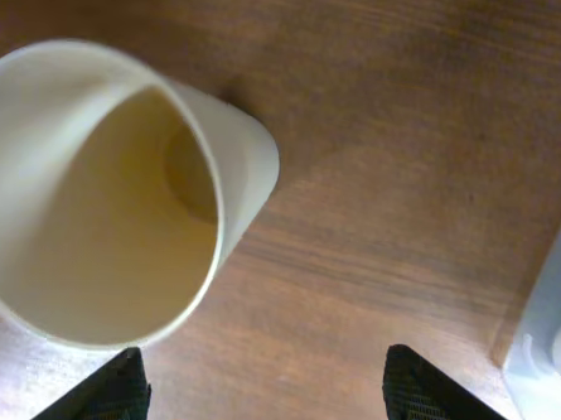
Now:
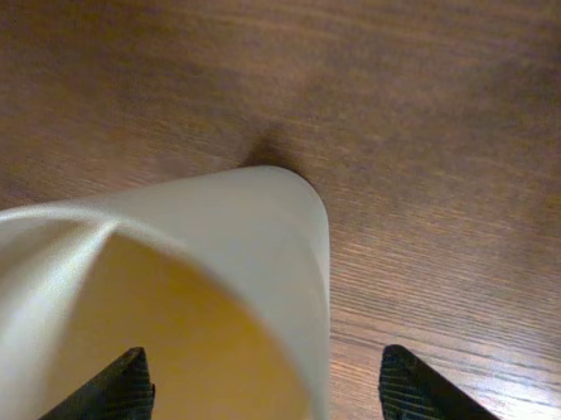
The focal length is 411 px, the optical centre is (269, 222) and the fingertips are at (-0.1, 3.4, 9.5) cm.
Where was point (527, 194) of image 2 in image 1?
[439, 139]
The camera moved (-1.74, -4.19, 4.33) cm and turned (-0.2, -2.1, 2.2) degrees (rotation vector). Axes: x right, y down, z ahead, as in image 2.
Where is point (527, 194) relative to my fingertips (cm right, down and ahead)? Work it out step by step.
Match in image 1: (439, 139)
Lens distortion: small
Without the rotation = (439, 139) rotated by (0.2, 2.1, -2.2) degrees = (454, 129)
Shift in x = 454 - 527 = -73 px
Pixels from centre = 454 - 269 = 185 px
Depth = (focal length × move right - pixels from centre × move ahead) / shift = (411 × (-1.74) - 185 × 4.33) / (-73) = (-715.14 - 801.05) / (-73) = -1516.19 / (-73) = 20.8 cm
Right of the camera = (x - centre x) × depth / focal length = (527 - 269) × 20.8 / 411 = 13.1 cm
Down from the camera = (y - centre y) × depth / focal length = (194 - 222) × 20.8 / 411 = -1.4 cm
From the fingertips = (right, down, depth) - fingertips = (13.1, -1.4, 20.8) - (-0.1, 3.4, 9.5) = (13.2, -4.8, 11.3) cm
Between the fingers? no
